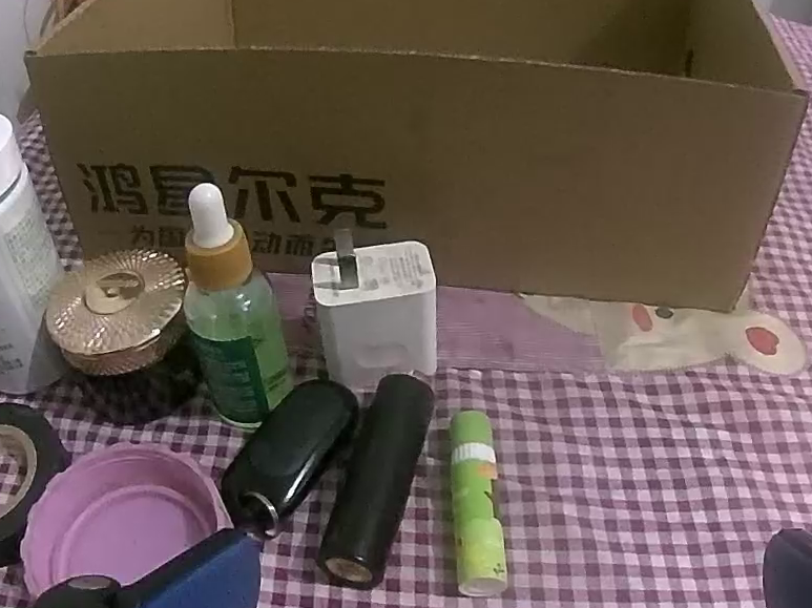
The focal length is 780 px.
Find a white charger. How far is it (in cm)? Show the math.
Location: (375, 310)
Opposite edges: (316, 313), (436, 313)
Apparent span = 436 − 316 = 120 px
True span ≈ 4.0 cm
Depth = focal length × true span ÷ apparent span = 780 × 4.0 ÷ 120 = 26.0 cm
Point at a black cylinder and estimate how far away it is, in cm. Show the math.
Location: (378, 478)
Opposite edges: (343, 470), (410, 491)
Apparent span = √((410 − 343)² + (491 − 470)²) = 70 px
True span ≈ 2.2 cm
Depth = focal length × true span ÷ apparent span = 780 × 2.2 ÷ 70 = 24.5 cm
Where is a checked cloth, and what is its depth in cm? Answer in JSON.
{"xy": [730, 473], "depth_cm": 26.5}
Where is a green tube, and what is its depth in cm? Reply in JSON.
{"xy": [477, 503], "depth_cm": 23.5}
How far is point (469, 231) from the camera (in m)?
0.298
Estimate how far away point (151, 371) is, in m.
0.248
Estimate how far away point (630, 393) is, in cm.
28.9
